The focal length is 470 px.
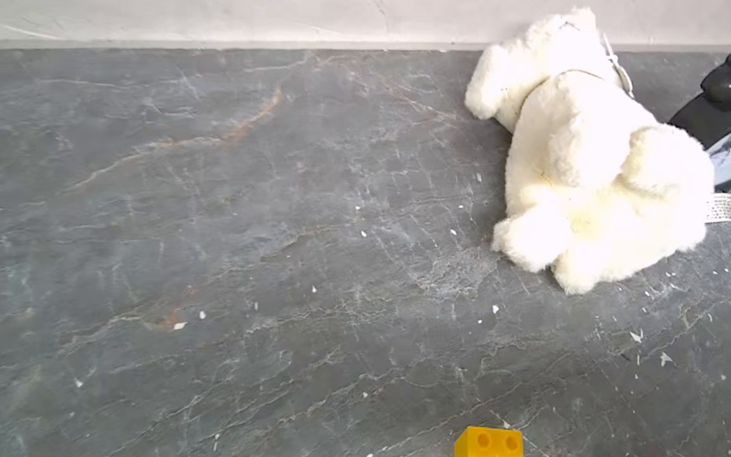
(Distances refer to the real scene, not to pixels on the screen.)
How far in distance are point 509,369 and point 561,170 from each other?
0.13 metres

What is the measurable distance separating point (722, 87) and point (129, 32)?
1.778ft

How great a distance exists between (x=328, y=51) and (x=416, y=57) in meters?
0.09

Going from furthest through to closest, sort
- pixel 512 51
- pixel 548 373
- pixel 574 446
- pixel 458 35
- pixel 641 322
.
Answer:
pixel 458 35
pixel 512 51
pixel 641 322
pixel 548 373
pixel 574 446

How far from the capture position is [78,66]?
457 mm

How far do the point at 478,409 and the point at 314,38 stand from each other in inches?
15.20

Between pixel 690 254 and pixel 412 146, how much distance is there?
0.874 feet

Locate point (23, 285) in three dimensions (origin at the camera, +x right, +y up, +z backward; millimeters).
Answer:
(-215, -35, -337)

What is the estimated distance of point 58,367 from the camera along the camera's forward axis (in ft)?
1.01

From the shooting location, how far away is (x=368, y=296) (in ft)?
1.12

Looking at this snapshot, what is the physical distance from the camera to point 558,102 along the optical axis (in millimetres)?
329

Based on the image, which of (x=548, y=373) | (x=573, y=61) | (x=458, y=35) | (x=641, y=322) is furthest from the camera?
(x=458, y=35)

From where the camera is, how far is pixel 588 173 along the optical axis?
27.3 centimetres

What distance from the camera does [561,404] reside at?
30.4cm

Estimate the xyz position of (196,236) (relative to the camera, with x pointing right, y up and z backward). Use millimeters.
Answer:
(-119, -6, -364)

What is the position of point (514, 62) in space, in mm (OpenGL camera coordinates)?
(132, 136, -399)

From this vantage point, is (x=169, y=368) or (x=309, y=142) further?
(x=309, y=142)

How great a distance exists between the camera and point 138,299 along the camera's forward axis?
13.20 inches

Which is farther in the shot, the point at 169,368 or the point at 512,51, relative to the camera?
the point at 512,51

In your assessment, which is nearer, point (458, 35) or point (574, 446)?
point (574, 446)

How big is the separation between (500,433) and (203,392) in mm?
179

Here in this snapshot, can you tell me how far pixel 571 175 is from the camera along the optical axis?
27.7 cm

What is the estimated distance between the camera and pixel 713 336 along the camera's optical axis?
0.34 m
